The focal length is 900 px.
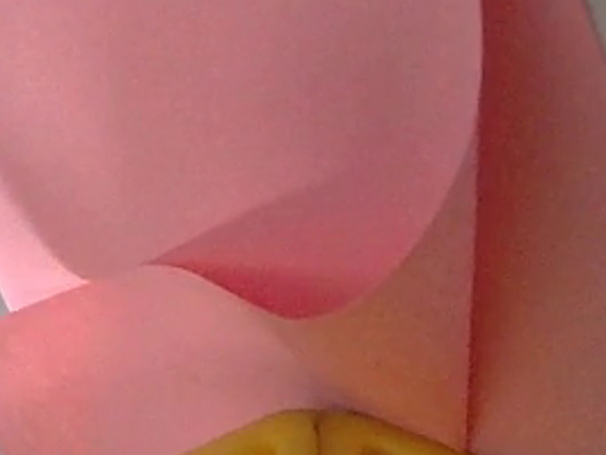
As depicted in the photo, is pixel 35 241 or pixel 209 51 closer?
pixel 209 51

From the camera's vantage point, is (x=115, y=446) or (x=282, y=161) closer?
(x=282, y=161)

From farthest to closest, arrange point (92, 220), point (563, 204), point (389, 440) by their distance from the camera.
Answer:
point (92, 220), point (389, 440), point (563, 204)

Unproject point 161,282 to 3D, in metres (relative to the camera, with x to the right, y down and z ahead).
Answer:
(-0.016, 0.006, 0.107)

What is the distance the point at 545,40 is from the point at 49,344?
84 millimetres

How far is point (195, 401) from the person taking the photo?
0.110 metres

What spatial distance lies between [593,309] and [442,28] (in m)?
0.023

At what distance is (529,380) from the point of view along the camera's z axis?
7.4 cm

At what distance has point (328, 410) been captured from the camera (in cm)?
9.2

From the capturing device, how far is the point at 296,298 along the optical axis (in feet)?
0.301

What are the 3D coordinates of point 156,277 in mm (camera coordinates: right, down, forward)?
(-17, 6, 107)

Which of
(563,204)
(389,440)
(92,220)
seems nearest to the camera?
(563,204)

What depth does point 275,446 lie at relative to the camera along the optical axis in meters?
0.084

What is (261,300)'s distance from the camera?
9.6 cm

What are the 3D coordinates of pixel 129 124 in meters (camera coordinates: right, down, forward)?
(-0.020, -0.012, 0.102)

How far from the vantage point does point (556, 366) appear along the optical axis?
71 mm

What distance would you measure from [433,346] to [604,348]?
0.017 m

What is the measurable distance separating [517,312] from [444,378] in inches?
0.46

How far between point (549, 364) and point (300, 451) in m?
0.024

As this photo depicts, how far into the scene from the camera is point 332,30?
0.243ft

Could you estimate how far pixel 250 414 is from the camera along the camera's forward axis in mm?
104

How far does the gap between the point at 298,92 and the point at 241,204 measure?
0.056 ft
